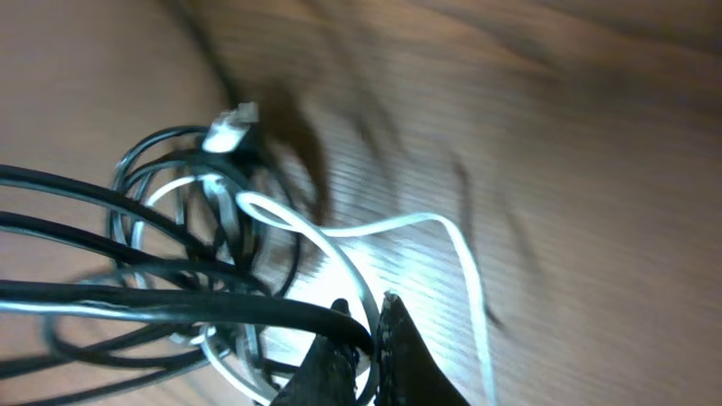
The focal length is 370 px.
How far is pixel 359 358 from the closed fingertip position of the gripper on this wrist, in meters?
0.022

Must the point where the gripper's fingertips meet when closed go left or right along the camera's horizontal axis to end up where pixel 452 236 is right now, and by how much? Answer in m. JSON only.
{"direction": "right", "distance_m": 0.046}

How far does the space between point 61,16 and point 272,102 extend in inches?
5.98

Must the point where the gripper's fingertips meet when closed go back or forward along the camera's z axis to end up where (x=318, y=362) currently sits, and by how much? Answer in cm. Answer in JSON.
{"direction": "back", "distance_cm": 2.9}

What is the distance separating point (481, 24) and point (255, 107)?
0.379 ft

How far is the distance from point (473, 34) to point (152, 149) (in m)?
0.183

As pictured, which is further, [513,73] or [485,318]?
[485,318]

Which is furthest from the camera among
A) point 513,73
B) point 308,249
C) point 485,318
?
point 308,249

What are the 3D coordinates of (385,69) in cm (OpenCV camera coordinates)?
(1.3, -6.2, 17.0)

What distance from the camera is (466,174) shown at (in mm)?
168

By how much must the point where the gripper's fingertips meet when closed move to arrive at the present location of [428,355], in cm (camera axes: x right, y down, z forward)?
(1.3, -0.6, -2.6)

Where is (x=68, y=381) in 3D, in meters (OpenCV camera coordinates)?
(-0.226, 0.141, 0.283)

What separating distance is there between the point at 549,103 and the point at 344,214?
10.6 cm

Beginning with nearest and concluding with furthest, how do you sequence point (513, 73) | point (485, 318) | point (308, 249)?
point (513, 73)
point (485, 318)
point (308, 249)

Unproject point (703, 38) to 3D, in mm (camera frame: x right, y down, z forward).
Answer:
(128, -60, 135)

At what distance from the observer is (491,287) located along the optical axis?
0.173 meters

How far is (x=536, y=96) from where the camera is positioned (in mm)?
154

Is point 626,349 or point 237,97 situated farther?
point 237,97

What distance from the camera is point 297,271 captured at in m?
0.204

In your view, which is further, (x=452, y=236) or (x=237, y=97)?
(x=237, y=97)

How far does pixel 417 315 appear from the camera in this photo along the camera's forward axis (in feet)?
0.610

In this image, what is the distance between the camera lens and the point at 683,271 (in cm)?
14.9

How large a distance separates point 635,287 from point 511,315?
52 mm

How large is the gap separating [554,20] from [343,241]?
13.6 cm

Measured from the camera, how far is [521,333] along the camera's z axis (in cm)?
17.2

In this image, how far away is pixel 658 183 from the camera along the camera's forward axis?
147 mm

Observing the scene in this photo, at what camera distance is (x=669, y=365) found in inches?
6.16
